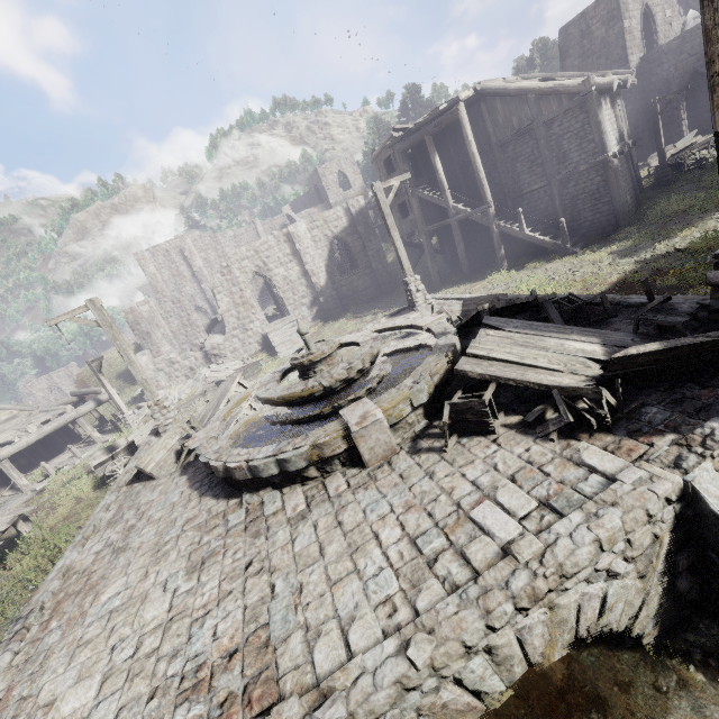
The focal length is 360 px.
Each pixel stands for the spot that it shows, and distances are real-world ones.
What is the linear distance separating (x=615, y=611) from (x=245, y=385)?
31.6 feet

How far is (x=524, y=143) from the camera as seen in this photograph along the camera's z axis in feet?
62.9

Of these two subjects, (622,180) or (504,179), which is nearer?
(622,180)

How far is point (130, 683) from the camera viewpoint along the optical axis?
3.74 m

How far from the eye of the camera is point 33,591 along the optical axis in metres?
9.30

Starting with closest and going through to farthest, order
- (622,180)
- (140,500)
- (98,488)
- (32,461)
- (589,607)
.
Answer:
(589,607)
(140,500)
(98,488)
(622,180)
(32,461)

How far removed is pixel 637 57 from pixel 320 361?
33.4m

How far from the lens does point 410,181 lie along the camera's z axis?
73.6 ft

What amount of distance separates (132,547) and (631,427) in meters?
7.81

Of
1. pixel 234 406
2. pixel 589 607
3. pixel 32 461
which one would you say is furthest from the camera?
pixel 32 461

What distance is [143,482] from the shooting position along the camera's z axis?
8875 millimetres

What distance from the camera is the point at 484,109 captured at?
19.6 meters

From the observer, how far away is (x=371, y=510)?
15.3 feet

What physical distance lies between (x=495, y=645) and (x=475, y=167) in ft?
69.7

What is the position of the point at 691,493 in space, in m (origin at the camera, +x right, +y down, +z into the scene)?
(3.02, 1.22, 3.27)

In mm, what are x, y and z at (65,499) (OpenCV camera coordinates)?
(-11619, 5532, 14219)

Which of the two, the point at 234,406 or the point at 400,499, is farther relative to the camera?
the point at 234,406

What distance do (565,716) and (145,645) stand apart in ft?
14.6

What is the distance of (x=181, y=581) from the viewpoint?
4.88 meters

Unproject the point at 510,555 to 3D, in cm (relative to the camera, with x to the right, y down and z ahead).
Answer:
(136, 177, 324)

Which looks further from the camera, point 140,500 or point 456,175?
point 456,175

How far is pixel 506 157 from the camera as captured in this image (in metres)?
20.1

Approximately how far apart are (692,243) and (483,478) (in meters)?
14.0
